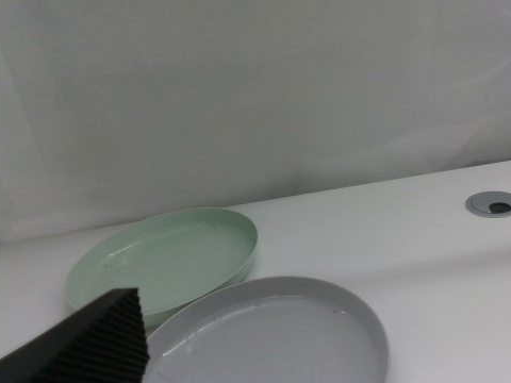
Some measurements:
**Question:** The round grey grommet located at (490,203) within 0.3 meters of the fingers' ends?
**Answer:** no

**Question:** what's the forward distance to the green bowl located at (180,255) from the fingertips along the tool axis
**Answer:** It's 364 millimeters.

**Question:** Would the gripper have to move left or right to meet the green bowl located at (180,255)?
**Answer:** Left, as far as I can tell.

